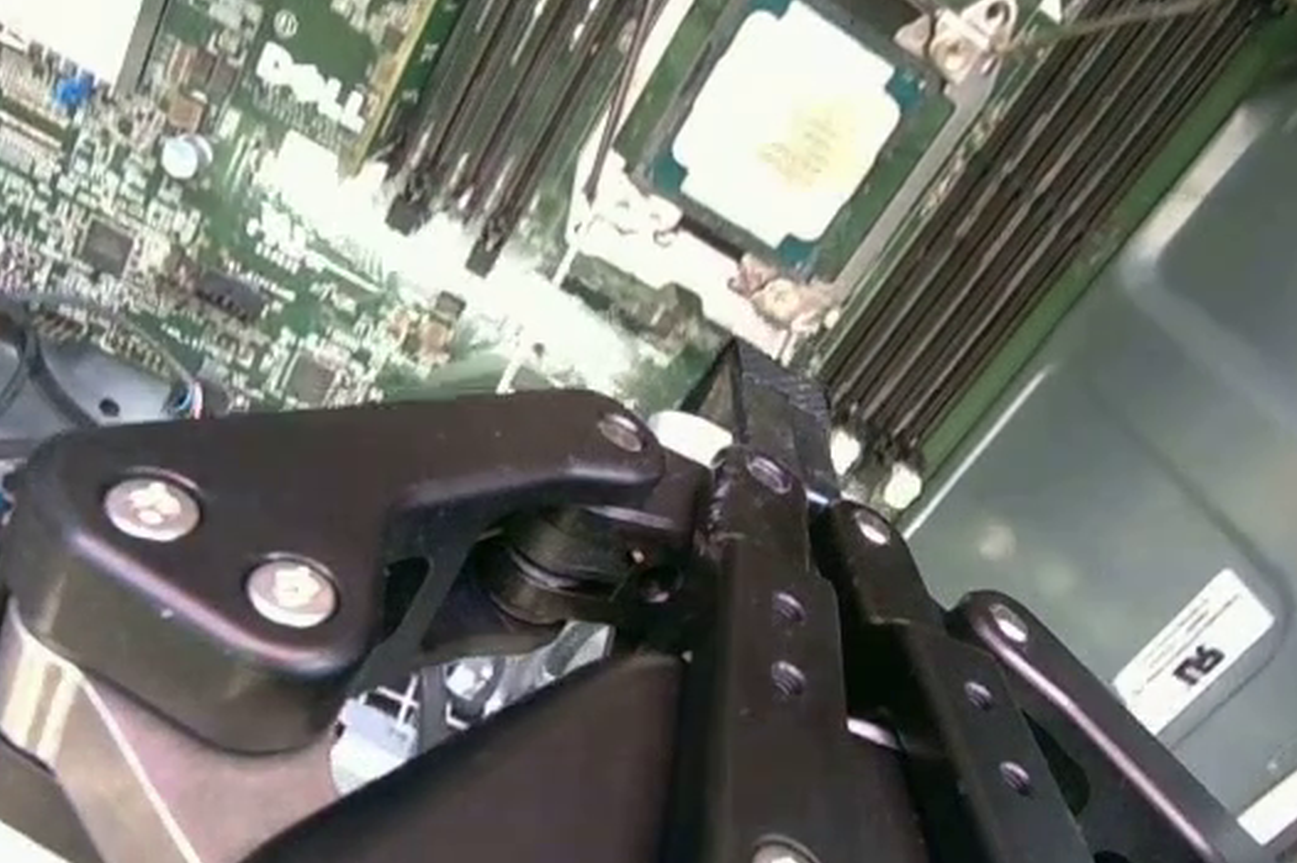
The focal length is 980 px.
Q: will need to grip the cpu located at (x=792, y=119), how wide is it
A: It's about 4 centimeters across.
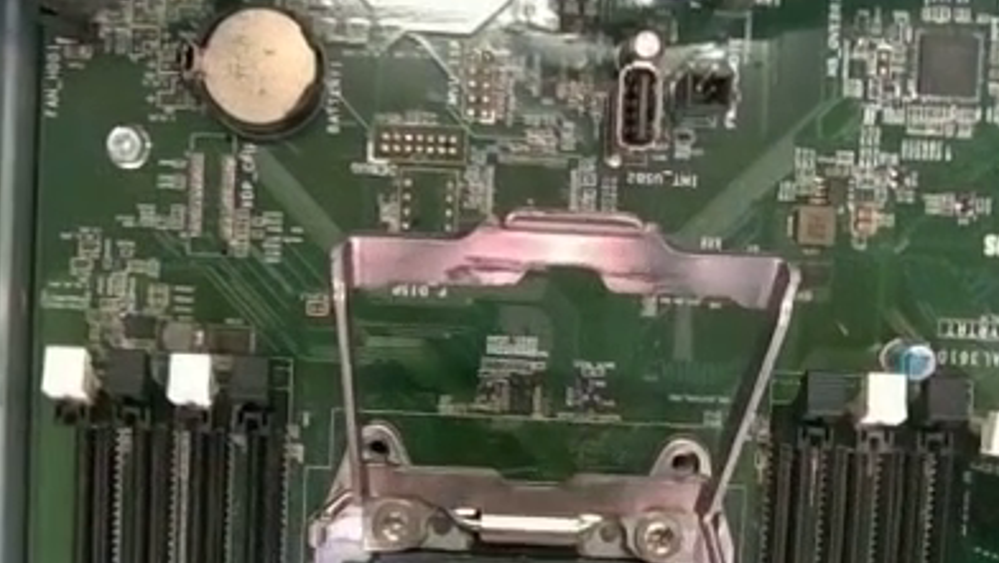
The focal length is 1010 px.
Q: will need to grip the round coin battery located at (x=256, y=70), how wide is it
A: It's about 2 centimeters across.
